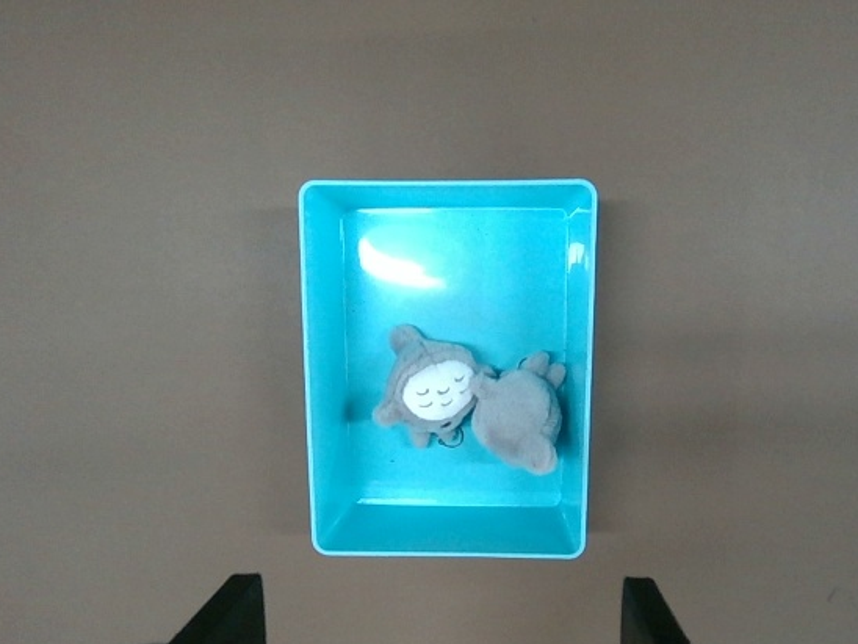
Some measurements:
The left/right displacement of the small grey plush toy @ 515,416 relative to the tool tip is 1.6 in right.
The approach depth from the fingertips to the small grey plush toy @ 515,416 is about 15.0 in.
